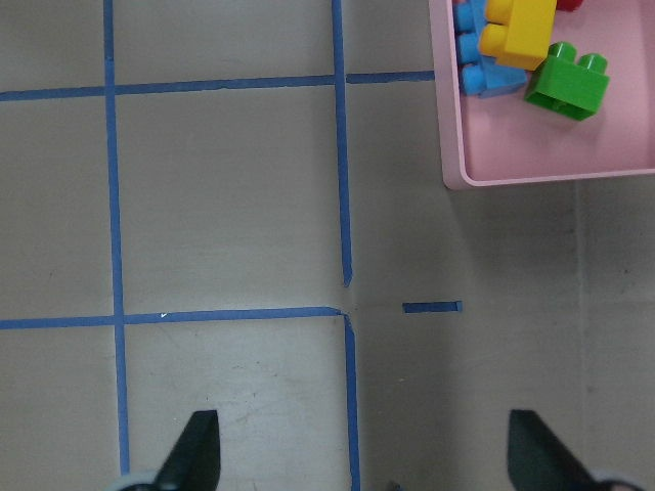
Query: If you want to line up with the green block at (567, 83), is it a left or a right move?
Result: right
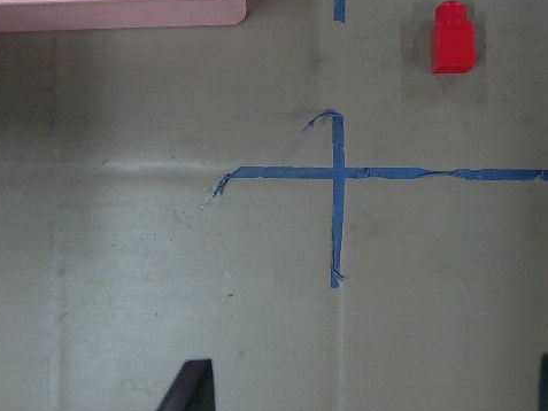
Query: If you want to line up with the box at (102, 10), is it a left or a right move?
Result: left
